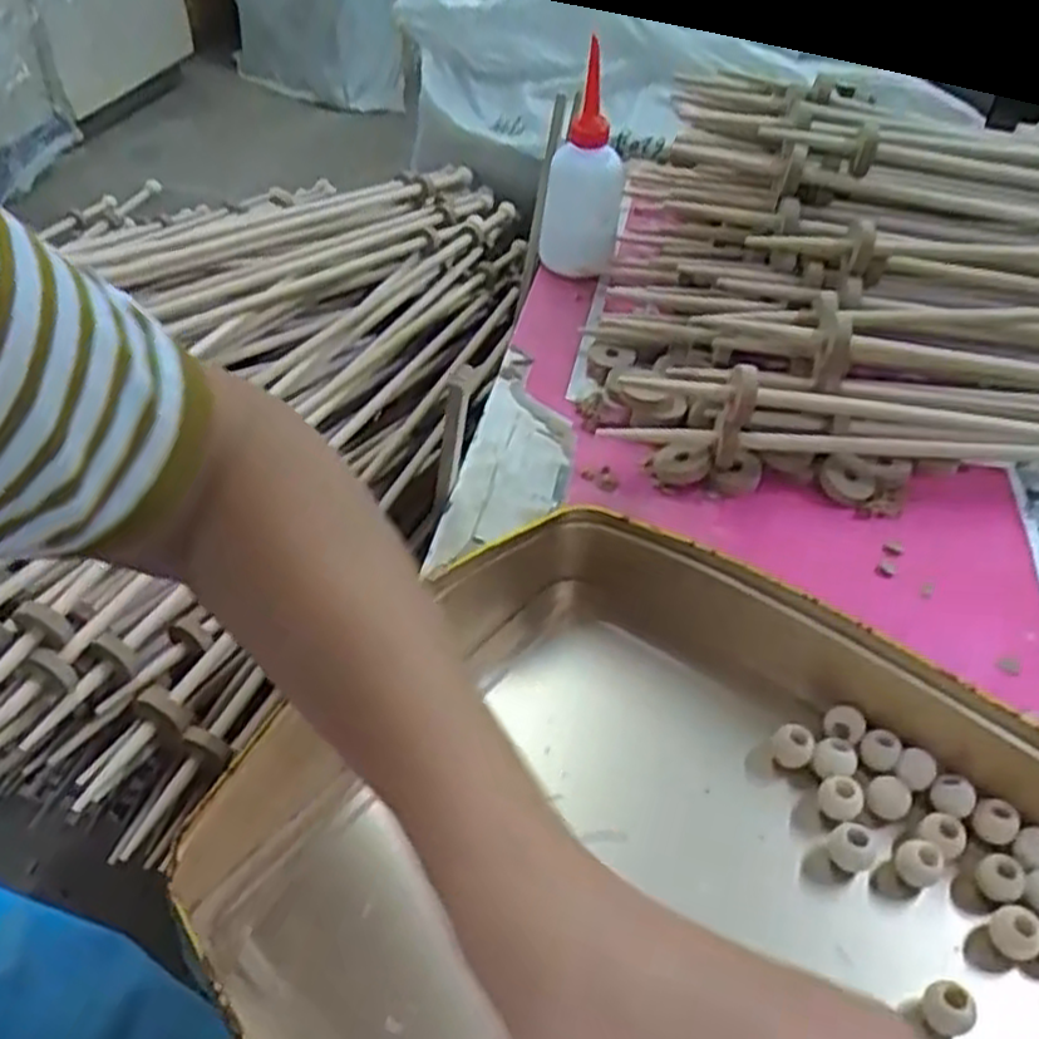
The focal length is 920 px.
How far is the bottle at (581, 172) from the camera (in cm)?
80.6
